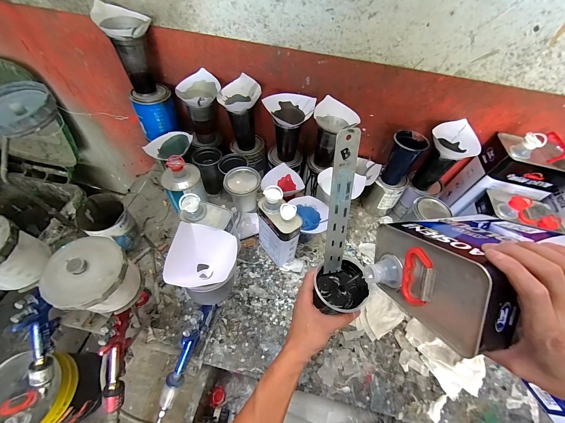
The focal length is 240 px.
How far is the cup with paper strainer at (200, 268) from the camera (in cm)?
42.5
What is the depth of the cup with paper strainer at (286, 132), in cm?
68.5
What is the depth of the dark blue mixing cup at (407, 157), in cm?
67.6
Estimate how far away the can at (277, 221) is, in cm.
61.8
